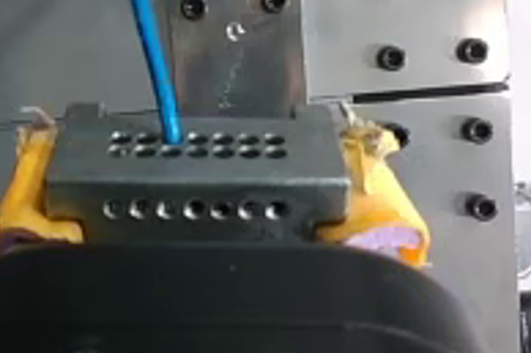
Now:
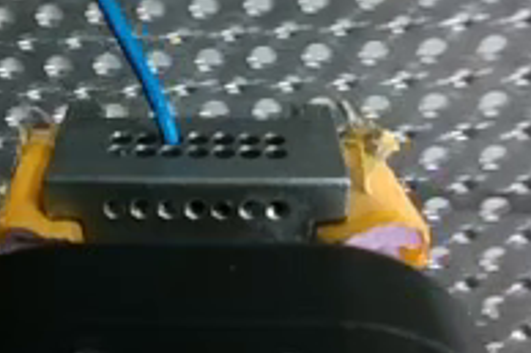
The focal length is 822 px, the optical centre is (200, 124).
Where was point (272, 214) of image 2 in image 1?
moved
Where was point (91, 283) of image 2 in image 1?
on the gripper
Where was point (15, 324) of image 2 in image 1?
on the gripper
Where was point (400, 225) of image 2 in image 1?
on the gripper
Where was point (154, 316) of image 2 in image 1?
on the gripper
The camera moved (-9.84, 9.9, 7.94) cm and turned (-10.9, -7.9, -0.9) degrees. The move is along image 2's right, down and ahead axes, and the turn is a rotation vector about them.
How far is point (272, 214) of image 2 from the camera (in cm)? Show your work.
Same point in image 1: it moved, so can't triangulate
Depth by eye ≈ 11.8 cm
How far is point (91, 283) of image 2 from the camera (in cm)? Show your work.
Same point in image 1: it moves with the camera, so can't triangulate
Depth by eye ≈ 8.4 cm
